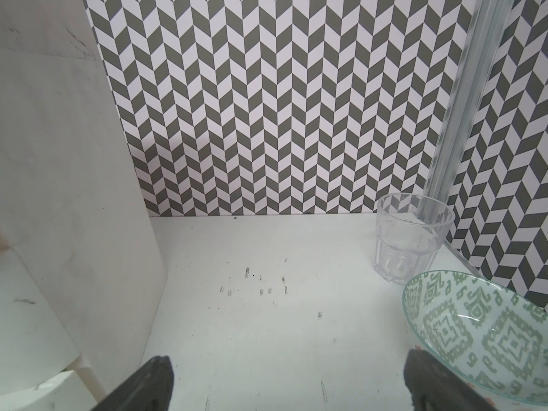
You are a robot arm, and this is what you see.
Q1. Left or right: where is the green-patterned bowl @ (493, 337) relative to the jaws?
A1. Easy: right.

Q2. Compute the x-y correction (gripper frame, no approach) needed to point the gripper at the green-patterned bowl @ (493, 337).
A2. Go 7.9 inches right and 3.9 inches down.

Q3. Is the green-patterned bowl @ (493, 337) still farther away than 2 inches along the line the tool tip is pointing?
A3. yes

